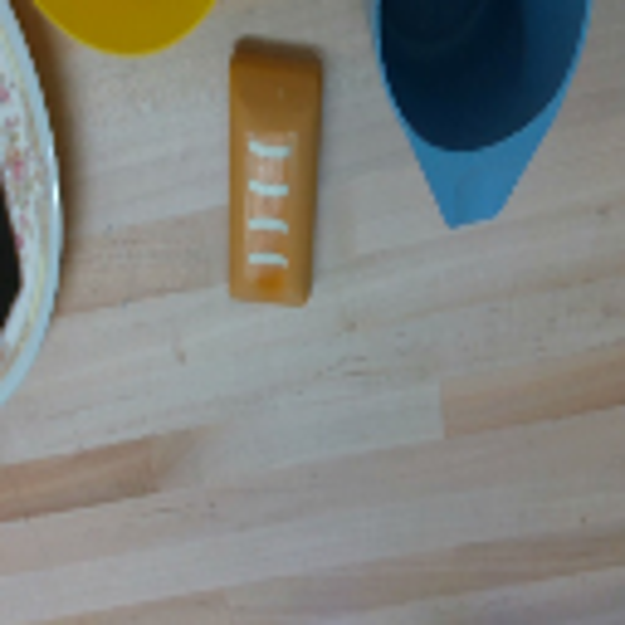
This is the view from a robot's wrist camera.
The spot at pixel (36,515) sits 429 mm from the camera.
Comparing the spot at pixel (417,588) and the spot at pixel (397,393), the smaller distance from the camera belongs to the spot at pixel (397,393).
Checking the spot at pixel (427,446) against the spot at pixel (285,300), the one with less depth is the spot at pixel (285,300).
